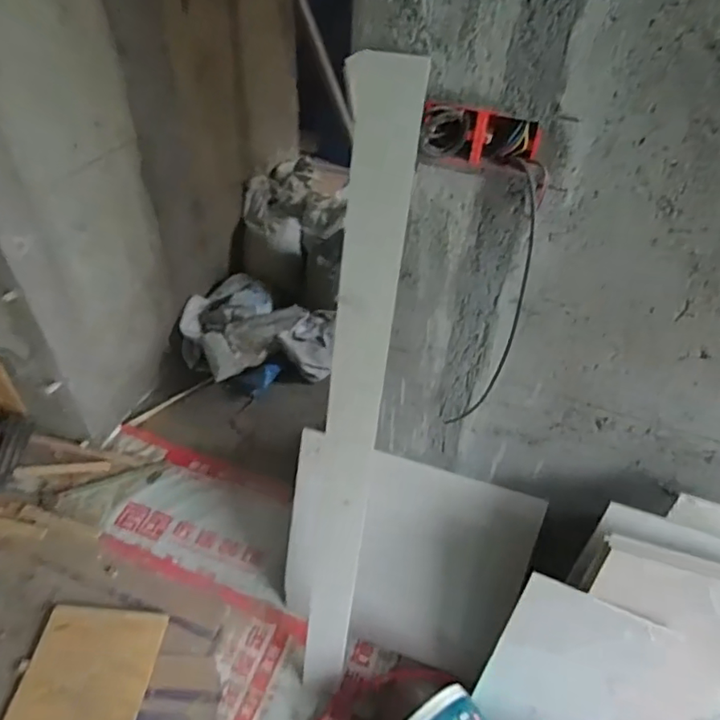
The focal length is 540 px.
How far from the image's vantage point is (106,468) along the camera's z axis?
6.307 feet

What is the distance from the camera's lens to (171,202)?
2.129 m

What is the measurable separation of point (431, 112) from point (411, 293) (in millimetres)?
326

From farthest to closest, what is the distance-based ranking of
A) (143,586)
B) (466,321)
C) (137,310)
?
(137,310)
(143,586)
(466,321)

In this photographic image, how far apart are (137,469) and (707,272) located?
5.923ft

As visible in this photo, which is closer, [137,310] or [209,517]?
[209,517]

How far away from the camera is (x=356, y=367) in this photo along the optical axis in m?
0.976

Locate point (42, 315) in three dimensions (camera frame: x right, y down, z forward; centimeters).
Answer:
(-92.2, -13.0, 158.1)

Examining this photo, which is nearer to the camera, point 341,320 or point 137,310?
point 341,320

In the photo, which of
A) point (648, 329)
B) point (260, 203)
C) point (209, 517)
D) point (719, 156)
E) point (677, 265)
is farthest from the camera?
point (260, 203)

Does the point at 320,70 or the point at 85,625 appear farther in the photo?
the point at 320,70

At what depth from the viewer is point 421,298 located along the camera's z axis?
3.318ft

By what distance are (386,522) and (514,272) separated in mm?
839

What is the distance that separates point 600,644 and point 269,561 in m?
0.956

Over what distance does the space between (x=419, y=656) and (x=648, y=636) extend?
0.655 m

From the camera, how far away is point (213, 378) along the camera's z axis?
221.3cm

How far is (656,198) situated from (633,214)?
0.035 meters

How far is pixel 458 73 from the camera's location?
74.1 centimetres

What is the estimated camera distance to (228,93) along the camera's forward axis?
88.67 inches

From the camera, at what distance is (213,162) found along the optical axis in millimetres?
2310

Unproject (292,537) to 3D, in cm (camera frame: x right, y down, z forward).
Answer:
(-18.7, 49.4, 151.4)

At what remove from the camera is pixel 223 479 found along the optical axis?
6.301 feet

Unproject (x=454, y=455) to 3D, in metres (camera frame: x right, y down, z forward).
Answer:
(0.219, 0.221, 1.262)
